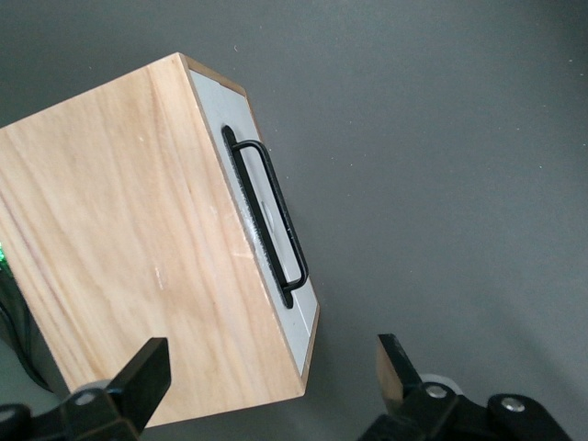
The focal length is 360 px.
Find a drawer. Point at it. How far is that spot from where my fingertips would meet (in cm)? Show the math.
Where the fingertips would meet: at (274, 359), depth ≈ 16.4 cm
Drawer: at (131, 239), depth ≈ 34.4 cm
Forward = object depth − fingertip depth = 34.4 − 16.4 = 18.0 cm
Right of the fingertips ≈ -15.0 cm
Down from the fingertips ≈ -4.8 cm
Distance = √(forward² + right² + down²) = √(18.0² + (-15.0)² + (-4.8)²) = 23.9 cm
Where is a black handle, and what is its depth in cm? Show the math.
Location: (235, 147)
Edge pixels: (244, 140), (297, 288)
Apparent size = √((297 − 244)² + (288 − 140)²) = 157 px
Actual size ≈ 16.4 cm
Distance from the camera = focal length × actual size ÷ apparent size = 360 × 16.4 ÷ 157 = 37.6 cm
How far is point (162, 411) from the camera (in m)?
0.384
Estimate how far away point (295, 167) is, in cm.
52.1
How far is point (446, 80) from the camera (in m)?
0.471
